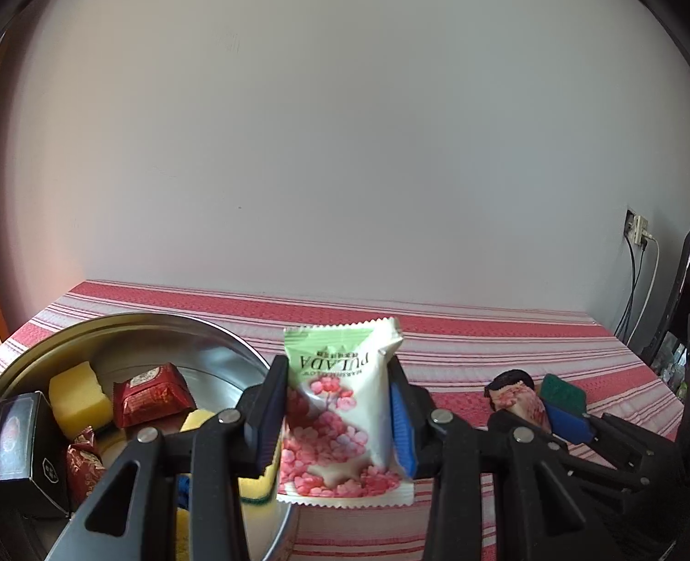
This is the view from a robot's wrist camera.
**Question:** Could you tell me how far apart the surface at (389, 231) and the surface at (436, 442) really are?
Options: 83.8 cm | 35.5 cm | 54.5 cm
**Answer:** 35.5 cm

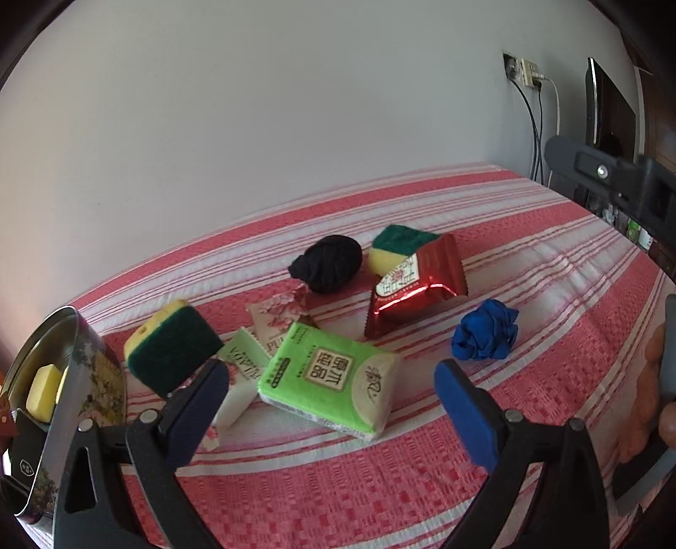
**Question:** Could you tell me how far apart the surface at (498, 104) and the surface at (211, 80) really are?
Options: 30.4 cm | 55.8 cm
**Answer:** 55.8 cm

